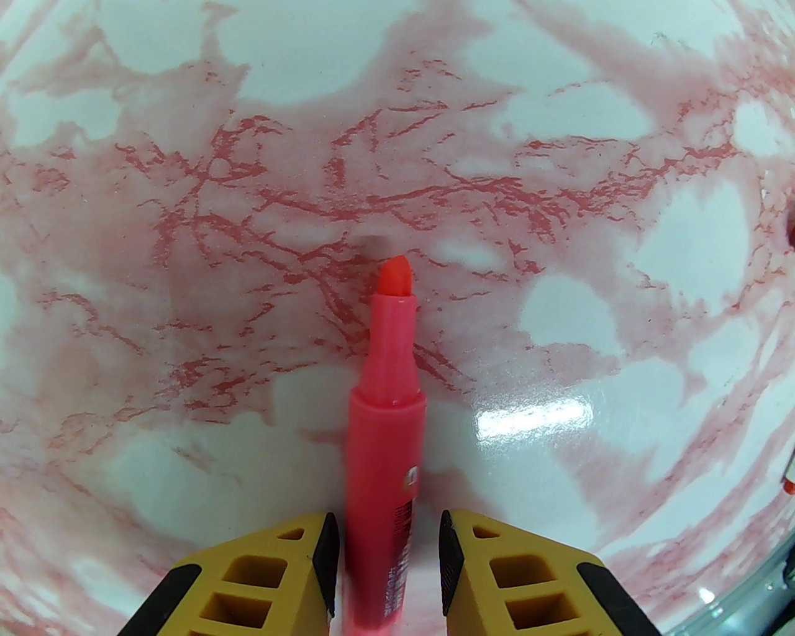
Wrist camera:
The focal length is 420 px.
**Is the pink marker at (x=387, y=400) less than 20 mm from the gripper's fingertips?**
No.

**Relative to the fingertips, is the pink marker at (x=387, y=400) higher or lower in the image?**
Higher.

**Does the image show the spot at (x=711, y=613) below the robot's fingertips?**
Yes.

